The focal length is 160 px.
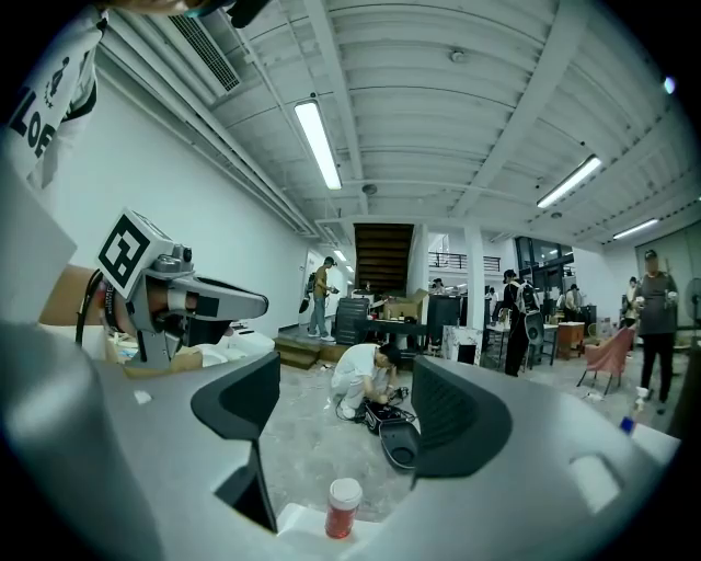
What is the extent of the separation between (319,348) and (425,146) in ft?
10.394

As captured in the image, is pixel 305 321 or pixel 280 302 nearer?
pixel 280 302

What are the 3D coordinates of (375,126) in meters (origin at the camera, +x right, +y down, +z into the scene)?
(0.270, -1.553, 1.352)

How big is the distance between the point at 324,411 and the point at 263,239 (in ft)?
8.512

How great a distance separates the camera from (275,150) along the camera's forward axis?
1.683m

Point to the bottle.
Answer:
(342, 505)

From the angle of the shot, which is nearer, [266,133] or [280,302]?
[266,133]

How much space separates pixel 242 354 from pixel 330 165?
224.3cm

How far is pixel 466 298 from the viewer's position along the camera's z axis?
109.33 inches

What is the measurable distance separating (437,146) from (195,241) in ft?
9.615

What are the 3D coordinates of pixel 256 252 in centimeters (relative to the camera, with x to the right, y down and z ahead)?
(-147.8, -39.8, 245.7)

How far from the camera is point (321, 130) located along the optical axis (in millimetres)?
1151

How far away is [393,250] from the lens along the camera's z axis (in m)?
3.756

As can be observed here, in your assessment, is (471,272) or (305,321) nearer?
(471,272)

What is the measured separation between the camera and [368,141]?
61.47 inches

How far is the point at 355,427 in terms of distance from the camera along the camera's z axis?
1.105 metres

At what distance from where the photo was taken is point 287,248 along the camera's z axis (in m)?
3.281

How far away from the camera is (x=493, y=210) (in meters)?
2.363
